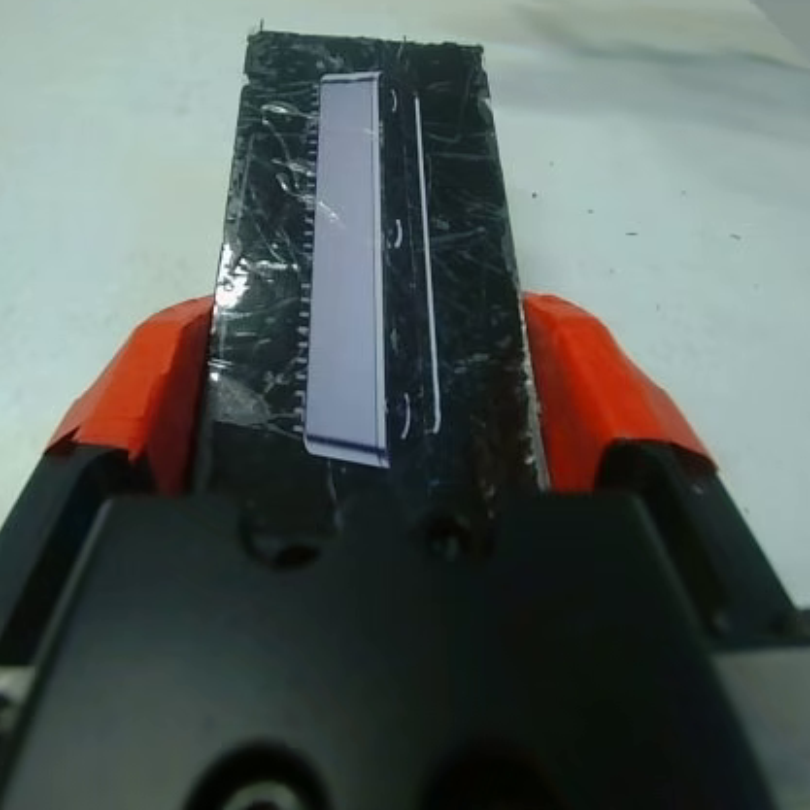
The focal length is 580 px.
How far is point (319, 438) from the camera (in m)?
0.098
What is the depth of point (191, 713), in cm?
4.4
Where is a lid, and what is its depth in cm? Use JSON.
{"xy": [370, 245], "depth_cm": 11.8}
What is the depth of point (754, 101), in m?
0.258
